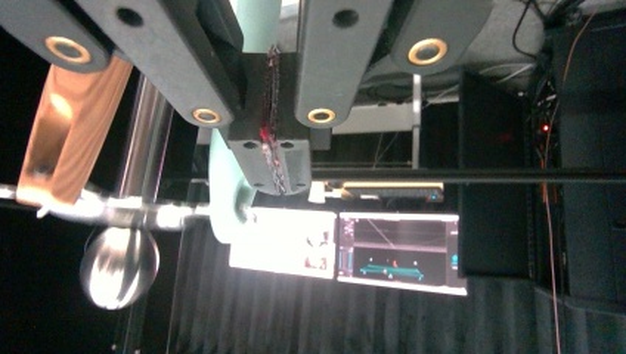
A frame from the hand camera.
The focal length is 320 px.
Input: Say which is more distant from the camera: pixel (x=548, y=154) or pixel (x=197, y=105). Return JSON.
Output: {"estimate": "pixel (x=548, y=154)"}
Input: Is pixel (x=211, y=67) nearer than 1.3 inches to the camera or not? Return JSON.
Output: {"estimate": false}
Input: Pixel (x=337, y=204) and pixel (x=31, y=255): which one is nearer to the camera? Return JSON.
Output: {"estimate": "pixel (x=31, y=255)"}
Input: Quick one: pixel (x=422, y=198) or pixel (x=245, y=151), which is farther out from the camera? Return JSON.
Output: {"estimate": "pixel (x=422, y=198)"}
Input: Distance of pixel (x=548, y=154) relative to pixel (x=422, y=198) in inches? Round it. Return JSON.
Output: {"estimate_in": 28}
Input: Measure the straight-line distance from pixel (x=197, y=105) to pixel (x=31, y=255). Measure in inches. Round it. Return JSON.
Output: {"estimate_in": 55}
